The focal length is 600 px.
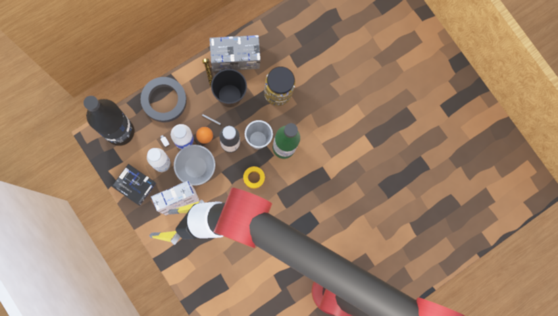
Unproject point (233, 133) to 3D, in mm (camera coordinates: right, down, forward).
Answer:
(-107, -58, 1414)

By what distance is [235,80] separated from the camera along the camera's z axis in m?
1.543

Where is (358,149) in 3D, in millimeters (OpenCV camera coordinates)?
(209, -22, 1575)

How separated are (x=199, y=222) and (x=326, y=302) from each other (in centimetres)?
36.1

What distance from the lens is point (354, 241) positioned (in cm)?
153.6

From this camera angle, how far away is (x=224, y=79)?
60.67 inches

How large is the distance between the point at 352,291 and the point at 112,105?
686mm

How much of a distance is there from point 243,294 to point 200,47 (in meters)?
1.134

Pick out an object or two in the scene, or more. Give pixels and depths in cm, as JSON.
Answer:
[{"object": "bottle", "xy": [229, 139], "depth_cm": 142.0}, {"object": "box", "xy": [175, 197], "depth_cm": 135.2}]

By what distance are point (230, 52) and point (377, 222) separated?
22.72 inches

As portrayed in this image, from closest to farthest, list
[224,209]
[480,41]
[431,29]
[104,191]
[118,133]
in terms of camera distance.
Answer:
[224,209]
[118,133]
[480,41]
[431,29]
[104,191]

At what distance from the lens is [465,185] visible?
1.578 meters

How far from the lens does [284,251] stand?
1.088 m

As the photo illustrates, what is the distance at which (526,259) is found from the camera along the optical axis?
2.253 m

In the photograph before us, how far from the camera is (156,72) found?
89.68 inches

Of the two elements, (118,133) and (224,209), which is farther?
(118,133)

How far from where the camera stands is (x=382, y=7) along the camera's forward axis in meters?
1.641

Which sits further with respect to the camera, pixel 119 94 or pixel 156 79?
pixel 119 94
